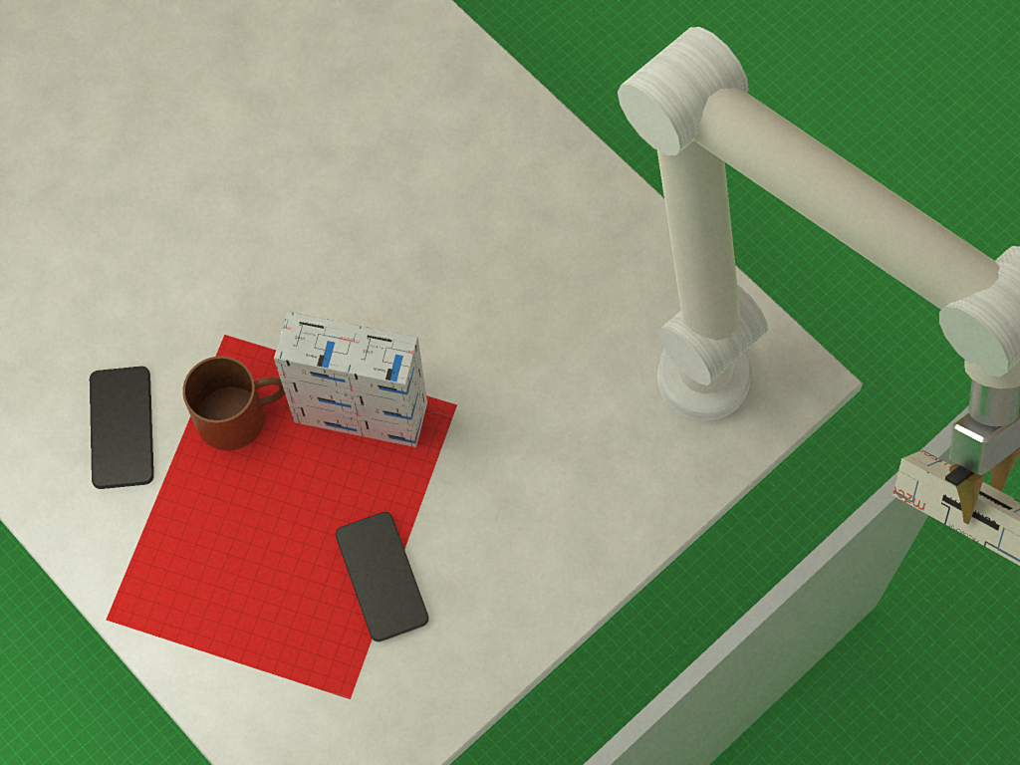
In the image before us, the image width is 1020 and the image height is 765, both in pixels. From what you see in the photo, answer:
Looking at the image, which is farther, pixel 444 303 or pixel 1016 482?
pixel 1016 482

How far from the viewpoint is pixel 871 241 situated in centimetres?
194.3

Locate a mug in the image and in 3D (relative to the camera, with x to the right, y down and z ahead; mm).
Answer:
[227,401], at (-356, 24, 2502)

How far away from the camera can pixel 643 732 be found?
2.16 meters

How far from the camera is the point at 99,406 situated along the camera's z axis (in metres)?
2.50

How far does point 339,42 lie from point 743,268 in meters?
0.90

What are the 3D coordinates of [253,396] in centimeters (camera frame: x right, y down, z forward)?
(-31.1, 1.8, 240.5)

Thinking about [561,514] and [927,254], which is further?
[561,514]

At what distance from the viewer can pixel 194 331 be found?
254.5 centimetres

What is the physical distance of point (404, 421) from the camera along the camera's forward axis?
2.40m

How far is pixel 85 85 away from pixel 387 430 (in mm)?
671

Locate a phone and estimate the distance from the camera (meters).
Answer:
(121, 427), 2.488 meters

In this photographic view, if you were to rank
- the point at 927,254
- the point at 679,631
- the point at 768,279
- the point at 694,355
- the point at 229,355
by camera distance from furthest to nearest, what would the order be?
the point at 768,279 > the point at 679,631 > the point at 229,355 > the point at 694,355 > the point at 927,254

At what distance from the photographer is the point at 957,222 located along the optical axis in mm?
3315

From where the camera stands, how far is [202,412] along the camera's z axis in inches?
98.29

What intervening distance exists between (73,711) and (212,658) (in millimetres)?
732

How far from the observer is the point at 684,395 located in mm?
2464

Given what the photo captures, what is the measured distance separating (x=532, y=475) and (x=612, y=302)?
0.844 ft

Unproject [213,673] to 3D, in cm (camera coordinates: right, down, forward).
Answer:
(-35.5, 34.9, 237.6)
